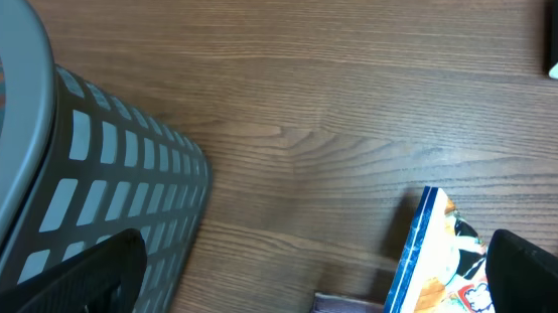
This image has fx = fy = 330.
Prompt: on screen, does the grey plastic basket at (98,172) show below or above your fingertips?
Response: above

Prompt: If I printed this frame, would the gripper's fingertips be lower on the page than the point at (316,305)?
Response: no

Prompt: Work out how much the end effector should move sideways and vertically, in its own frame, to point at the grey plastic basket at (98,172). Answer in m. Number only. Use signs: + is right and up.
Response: -0.120, -0.029

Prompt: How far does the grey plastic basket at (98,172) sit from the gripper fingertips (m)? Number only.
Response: 0.149

